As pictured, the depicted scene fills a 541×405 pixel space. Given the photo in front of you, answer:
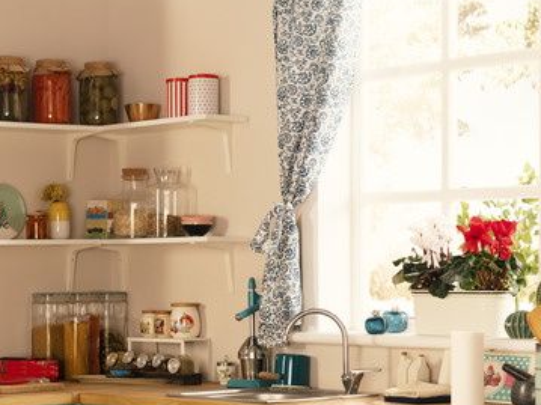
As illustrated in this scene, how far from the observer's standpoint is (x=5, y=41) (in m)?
5.13

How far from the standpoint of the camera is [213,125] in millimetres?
4916

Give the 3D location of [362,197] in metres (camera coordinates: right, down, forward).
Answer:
(0.32, -0.02, 4.70)

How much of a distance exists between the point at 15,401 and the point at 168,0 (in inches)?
68.3

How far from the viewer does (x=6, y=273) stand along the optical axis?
16.8ft

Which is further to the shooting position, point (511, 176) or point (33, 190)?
point (33, 190)

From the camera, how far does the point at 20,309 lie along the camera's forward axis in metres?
5.15

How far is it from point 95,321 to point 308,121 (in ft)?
3.97

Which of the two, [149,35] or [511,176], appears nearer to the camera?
[511,176]

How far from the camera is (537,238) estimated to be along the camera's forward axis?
177 inches

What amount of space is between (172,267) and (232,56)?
33.5 inches

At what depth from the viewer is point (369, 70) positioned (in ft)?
15.5

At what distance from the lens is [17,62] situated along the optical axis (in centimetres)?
502

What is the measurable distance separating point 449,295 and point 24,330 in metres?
1.79

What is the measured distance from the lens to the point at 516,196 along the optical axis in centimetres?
426

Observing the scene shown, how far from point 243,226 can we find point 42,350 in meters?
0.93

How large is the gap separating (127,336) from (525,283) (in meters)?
1.70

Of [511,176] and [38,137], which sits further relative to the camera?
[38,137]

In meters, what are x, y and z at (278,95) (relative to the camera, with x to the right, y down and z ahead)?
(0.03, -0.37, 4.65)

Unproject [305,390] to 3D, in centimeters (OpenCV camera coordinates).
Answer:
(11, 63, 443)

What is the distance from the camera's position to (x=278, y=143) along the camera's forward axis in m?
4.70
